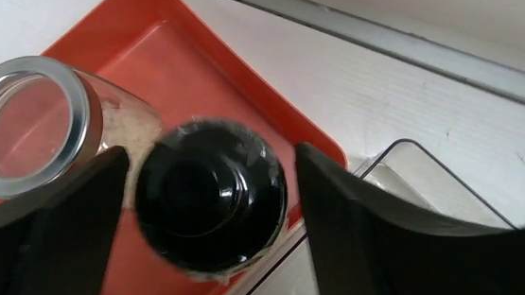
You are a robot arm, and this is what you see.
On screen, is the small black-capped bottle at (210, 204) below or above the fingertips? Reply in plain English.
In the picture, the small black-capped bottle at (210, 204) is below the fingertips.
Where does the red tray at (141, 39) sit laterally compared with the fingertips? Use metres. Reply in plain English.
The left/right displacement of the red tray at (141, 39) relative to the tool tip is 0.058 metres to the left.
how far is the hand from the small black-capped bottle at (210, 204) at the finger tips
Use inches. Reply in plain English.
The distance from the fingertips to the small black-capped bottle at (210, 204) is 1.0 inches.
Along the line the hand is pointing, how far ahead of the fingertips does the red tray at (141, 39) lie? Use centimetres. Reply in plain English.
In the pointing direction, the distance still to close between the jaws and the red tray at (141, 39) is 14.4 centimetres.
